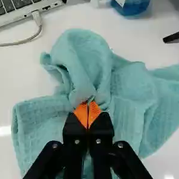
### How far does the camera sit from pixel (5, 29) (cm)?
26.6

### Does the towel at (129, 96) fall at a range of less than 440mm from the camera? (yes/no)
Yes.

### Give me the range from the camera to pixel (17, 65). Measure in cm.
24.3

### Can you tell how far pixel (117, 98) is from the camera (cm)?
19.7

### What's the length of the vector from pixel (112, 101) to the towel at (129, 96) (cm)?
2.5

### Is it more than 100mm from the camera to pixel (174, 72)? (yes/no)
Yes.

